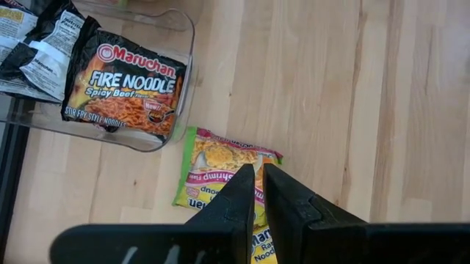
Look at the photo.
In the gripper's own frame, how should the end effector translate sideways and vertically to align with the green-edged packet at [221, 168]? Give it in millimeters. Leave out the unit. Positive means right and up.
-32, -101
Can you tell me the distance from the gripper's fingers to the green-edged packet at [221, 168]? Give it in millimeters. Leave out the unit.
224
